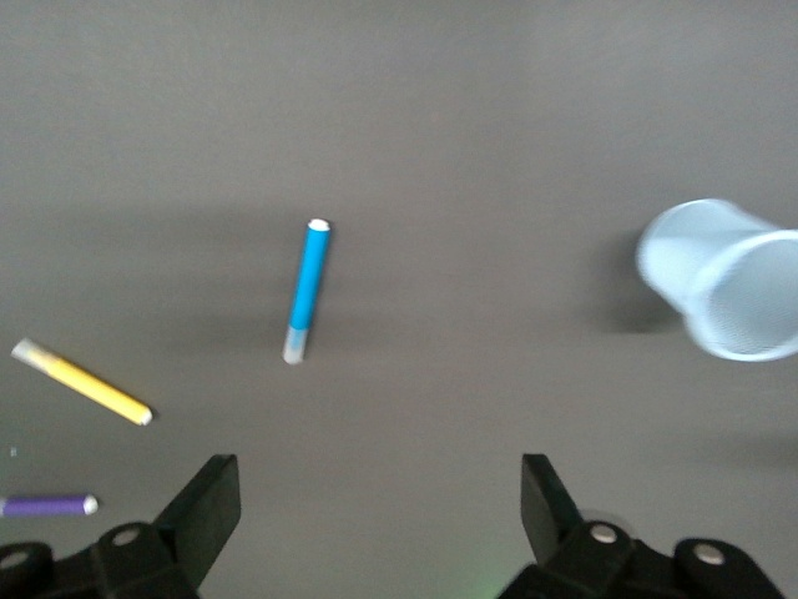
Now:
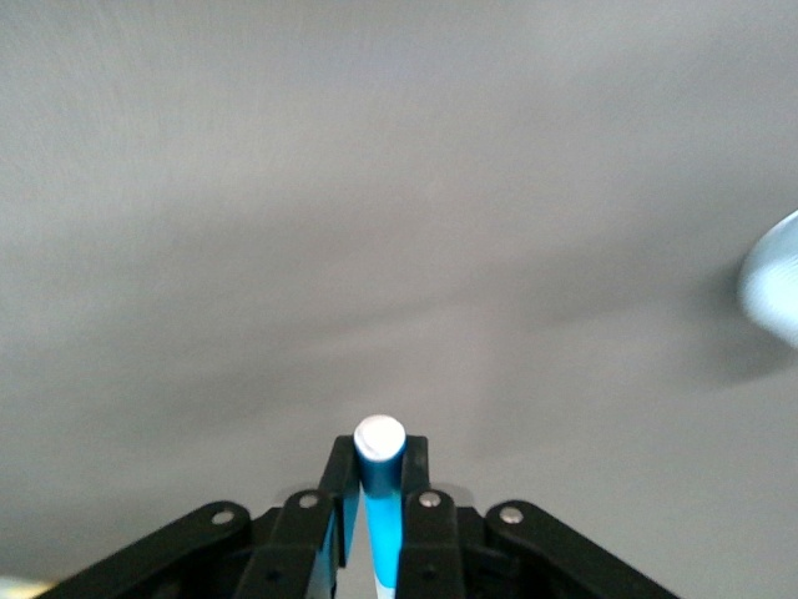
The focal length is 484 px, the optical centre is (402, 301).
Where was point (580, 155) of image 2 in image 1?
[539, 117]
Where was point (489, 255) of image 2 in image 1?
[459, 175]
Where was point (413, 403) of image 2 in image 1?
[377, 278]
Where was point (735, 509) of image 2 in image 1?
[602, 443]
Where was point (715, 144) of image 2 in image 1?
[635, 136]
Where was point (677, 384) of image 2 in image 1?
[577, 320]
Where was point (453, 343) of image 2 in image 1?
[418, 237]
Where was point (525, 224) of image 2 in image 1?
[490, 158]
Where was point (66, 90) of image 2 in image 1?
out of view
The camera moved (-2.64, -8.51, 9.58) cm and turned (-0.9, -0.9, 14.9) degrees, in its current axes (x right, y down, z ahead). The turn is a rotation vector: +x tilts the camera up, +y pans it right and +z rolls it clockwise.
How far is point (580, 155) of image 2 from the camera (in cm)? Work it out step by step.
In image 1: (539, 117)
Lens distortion: small
With the camera's turn undone = (539, 117) rotated by (0.9, 0.9, -14.9) degrees = (495, 77)
Parallax in x = 495 - 580 = -85 px
Pixels from centre = 495 - 402 = 93 px
Depth = (focal length × move right - pixels from centre × move ahead) / parallax = (484 × (-2.64) - 93 × 9.58) / (-85) = (-1277.76 - 890.94) / (-85) = -2168.7 / (-85) = 25.5 cm
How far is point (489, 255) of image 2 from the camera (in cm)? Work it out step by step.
In image 1: (459, 175)
Lens distortion: small
With the camera's turn undone = (459, 175) rotated by (0.9, 0.9, -14.9) degrees = (431, 155)
Parallax in y = 155 - 255 = -100 px
Pixels from centre = 155 - 301 = -146 px
Depth = (focal length × move down - pixels from centre × move ahead) / parallax = (484 × (-8.51) - (-146) × 9.58) / (-100) = (-4118.84 - (-1398.68)) / (-100) = -2720.16 / (-100) = 27.2 cm
